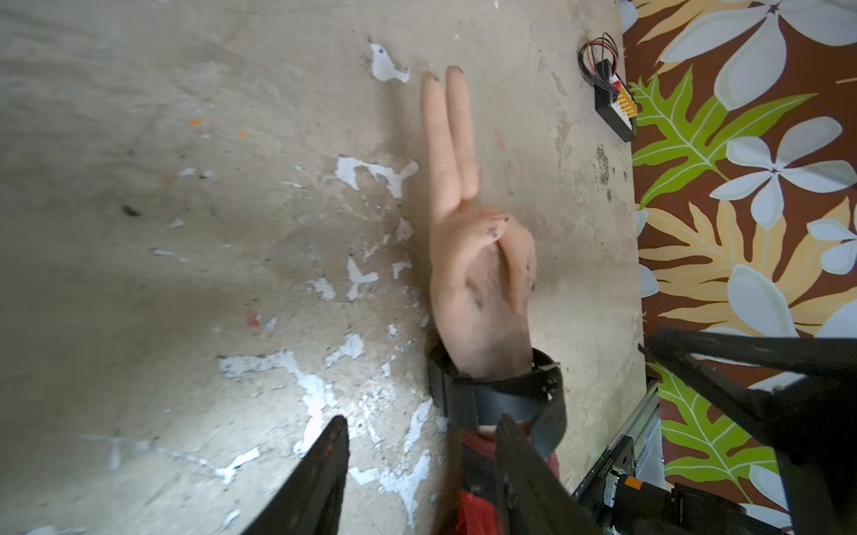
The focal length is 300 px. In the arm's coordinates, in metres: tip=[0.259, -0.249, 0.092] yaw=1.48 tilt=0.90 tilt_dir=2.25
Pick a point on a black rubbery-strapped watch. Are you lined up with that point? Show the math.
Black rubbery-strapped watch: at (471, 402)
Going straight down, the gripper lands at: (319, 380)
Error right in the image ≈ 0.063 m
Error up in the image ≈ -0.012 m
Image right, in the arm's axes = (cos(yaw), sin(yaw)) = (cos(1.48), sin(1.48)) = (0.091, 0.996)
Image up, in the arm's axes = (-sin(yaw), cos(yaw)) = (-0.996, 0.091)
Move = error right · image right + error up · image up = 0.063 · (0.091, 0.996) + (-0.012) · (-0.996, 0.091) = (0.018, 0.062) m
New position = tip + move = (0.259, -0.249) + (0.018, 0.062) = (0.277, -0.187) m
Length of the move = √(0.018² + 0.062²) = 0.065 m
Lined up (within 0.02 m)? 0.065 ≥ 0.02, so no
